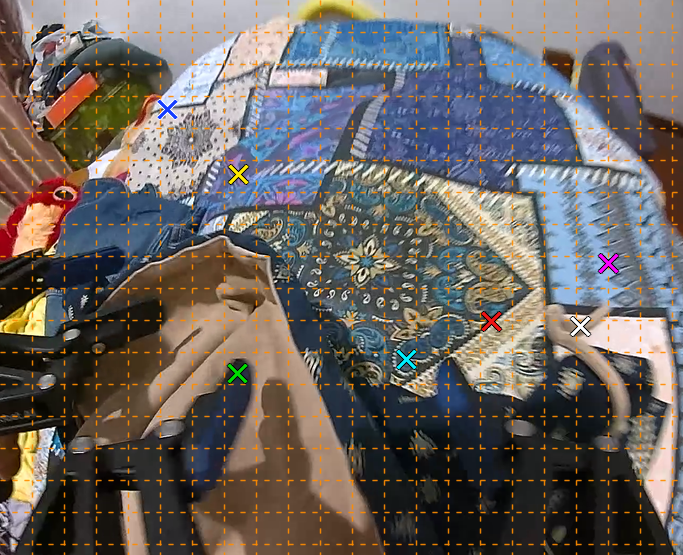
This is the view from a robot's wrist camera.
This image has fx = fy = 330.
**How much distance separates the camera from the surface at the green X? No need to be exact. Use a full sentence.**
The camera is separated from the surface at the green X by 10 cm.

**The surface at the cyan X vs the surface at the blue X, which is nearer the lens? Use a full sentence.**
Of the surface at the cyan X and the surface at the blue X, the lower depth value goes to the surface at the cyan X.

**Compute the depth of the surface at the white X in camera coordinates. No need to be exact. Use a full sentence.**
The depth of the surface at the white X is 16 cm.

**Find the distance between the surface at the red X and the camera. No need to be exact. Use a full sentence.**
The distance from the camera to the surface at the red X is 18 cm.

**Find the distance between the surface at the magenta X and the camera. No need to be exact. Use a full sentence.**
The distance between the lens and the surface at the magenta X is 17 cm.

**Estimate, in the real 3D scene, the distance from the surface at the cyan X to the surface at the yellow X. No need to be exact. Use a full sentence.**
Between the surface at the cyan X and the surface at the yellow X, the distance is 25 cm.

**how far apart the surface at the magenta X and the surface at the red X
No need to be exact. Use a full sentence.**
As the crow flies, the surface at the magenta X to the surface at the red X is 11 cm.

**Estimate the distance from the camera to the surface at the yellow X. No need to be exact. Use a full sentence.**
Along the camera's viewing axis, the surface at the yellow X is 32 cm out.

